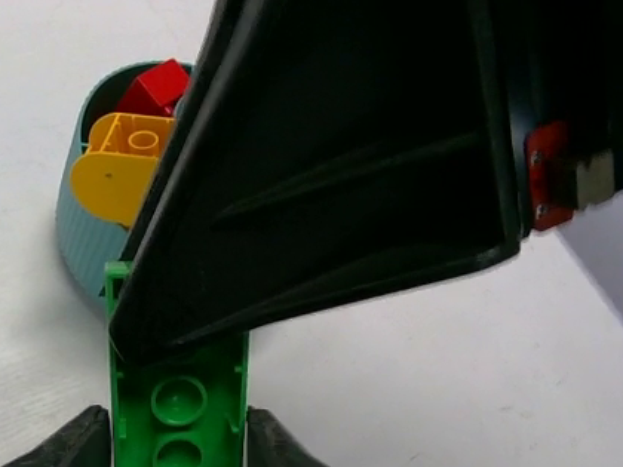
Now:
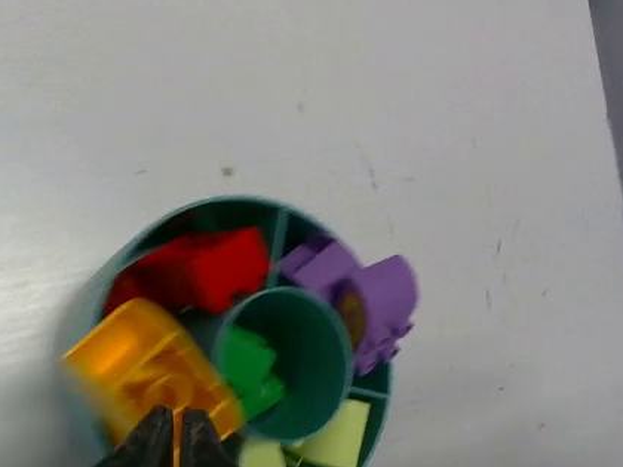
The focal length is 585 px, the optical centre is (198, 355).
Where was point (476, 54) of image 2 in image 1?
hidden
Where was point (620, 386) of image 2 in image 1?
hidden
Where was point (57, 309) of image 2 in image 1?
[48, 225]
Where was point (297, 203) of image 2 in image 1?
hidden
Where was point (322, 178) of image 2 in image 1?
hidden
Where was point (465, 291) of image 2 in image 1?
hidden
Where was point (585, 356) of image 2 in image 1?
hidden
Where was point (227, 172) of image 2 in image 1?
hidden
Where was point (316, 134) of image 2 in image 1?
hidden
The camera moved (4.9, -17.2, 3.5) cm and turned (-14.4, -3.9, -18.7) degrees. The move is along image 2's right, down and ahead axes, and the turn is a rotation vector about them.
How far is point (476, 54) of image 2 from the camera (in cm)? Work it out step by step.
In image 1: hidden, so can't triangulate
Depth by eye ≈ 43.8 cm
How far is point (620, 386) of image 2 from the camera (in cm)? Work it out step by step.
In image 1: hidden, so can't triangulate
Depth by eye ≈ 48.9 cm
